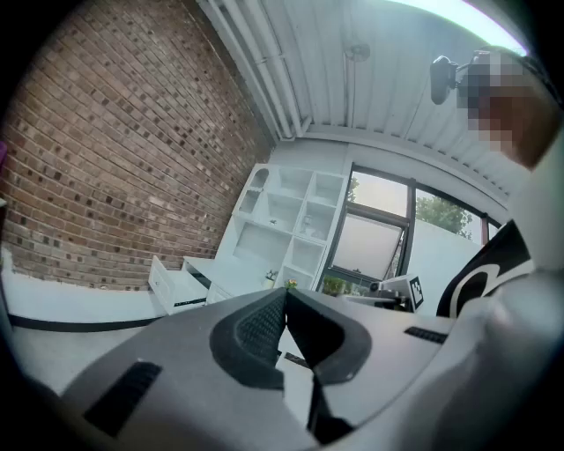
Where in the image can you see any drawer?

(x=168, y=284)

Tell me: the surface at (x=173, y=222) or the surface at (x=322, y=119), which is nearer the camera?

the surface at (x=173, y=222)

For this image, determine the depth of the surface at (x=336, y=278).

approx. 5.1 ft

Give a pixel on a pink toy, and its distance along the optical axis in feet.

not found

